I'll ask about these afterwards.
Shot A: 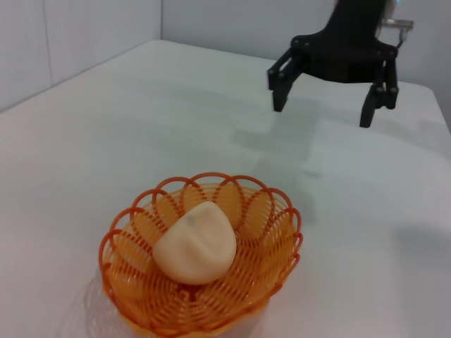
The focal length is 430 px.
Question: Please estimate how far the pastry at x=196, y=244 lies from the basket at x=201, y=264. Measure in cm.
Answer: 1.6 cm.

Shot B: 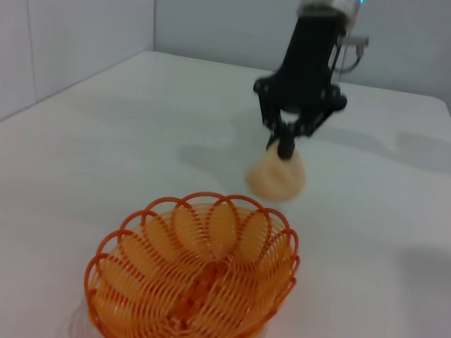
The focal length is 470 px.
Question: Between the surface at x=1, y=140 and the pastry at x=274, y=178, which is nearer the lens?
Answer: The pastry at x=274, y=178.

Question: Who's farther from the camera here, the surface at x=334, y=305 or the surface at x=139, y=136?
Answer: The surface at x=139, y=136.

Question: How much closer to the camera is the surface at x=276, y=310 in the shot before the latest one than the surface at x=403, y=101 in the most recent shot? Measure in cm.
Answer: 52.3 cm.

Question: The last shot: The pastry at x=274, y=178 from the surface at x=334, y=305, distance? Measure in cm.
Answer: 14.3 cm.

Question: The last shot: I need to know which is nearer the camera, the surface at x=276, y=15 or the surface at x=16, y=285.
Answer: The surface at x=16, y=285.

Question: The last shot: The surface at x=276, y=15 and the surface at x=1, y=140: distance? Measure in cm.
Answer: 55.3 cm.

